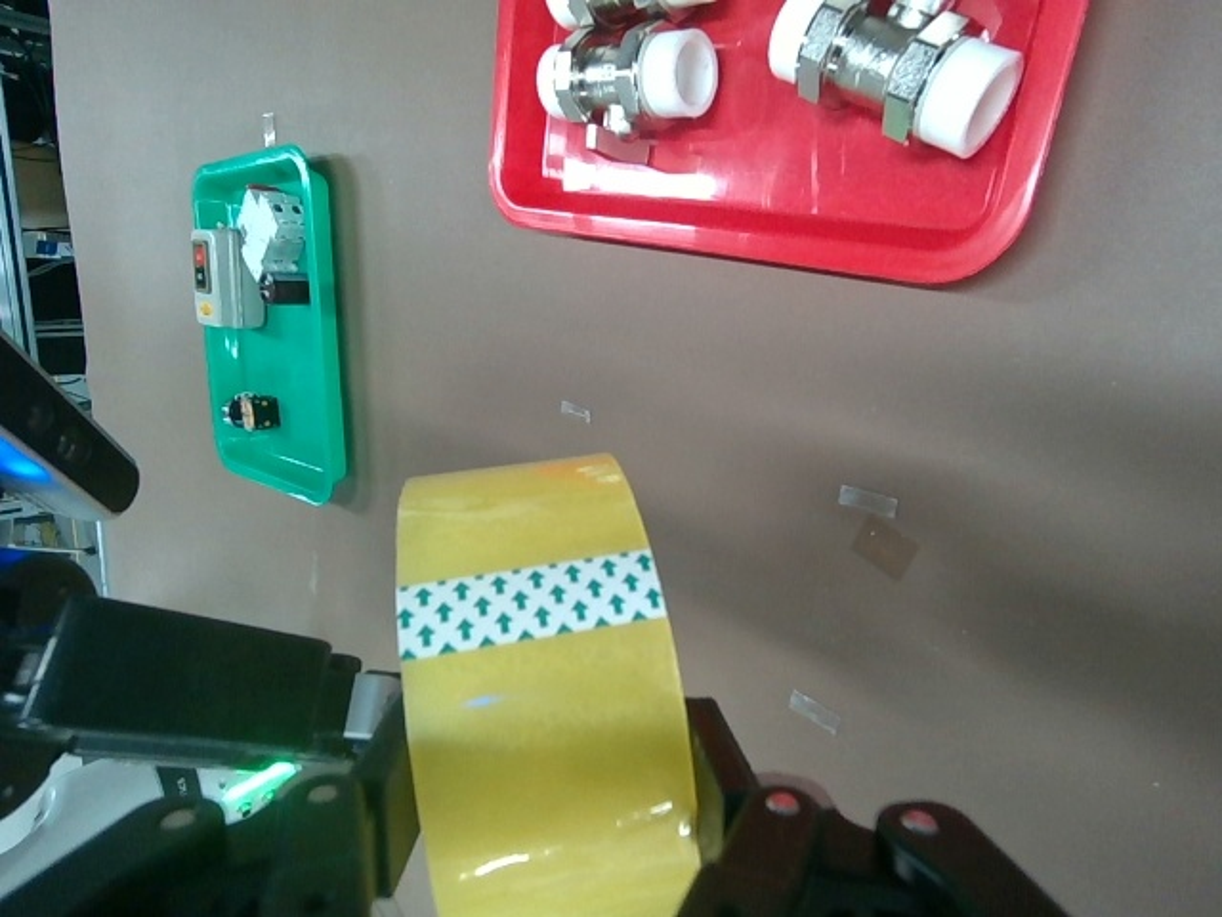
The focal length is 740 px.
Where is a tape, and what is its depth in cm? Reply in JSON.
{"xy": [533, 709], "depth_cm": 13.2}
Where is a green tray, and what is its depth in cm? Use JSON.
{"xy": [316, 449], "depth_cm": 76.0}
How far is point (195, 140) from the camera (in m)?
0.842
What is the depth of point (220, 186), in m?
0.765
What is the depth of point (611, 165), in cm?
45.5
